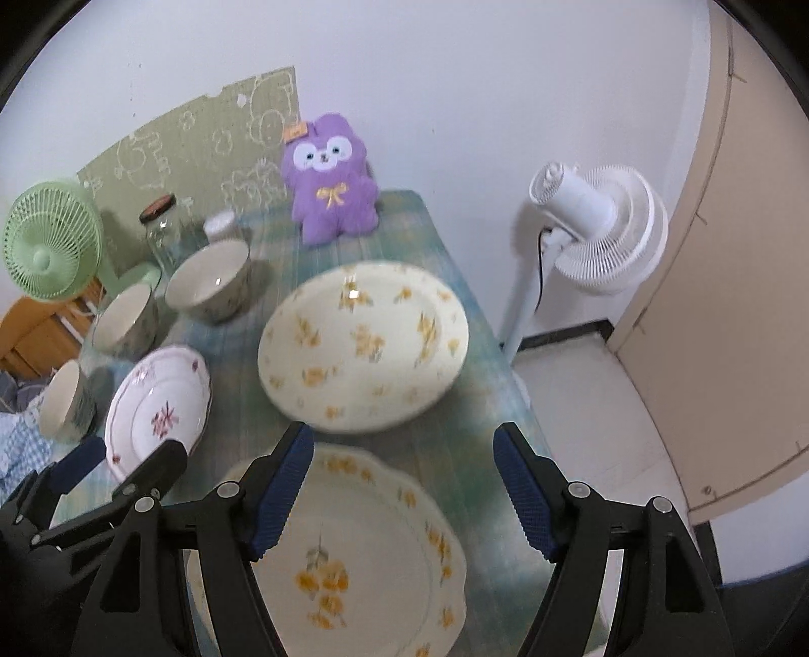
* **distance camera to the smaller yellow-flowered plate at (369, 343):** 316 mm
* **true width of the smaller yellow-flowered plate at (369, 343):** 201 mm
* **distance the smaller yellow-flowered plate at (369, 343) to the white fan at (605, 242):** 462 mm
